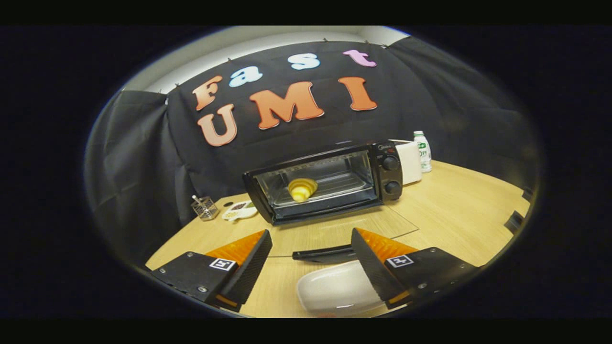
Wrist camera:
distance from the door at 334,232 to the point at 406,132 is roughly 0.906 m
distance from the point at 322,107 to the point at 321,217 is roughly 0.728 m
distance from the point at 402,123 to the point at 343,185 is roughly 0.778 m
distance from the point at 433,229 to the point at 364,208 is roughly 0.184 m
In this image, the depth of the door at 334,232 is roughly 0.330 m.
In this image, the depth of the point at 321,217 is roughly 0.368 m.
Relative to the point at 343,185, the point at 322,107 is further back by 0.397 m.
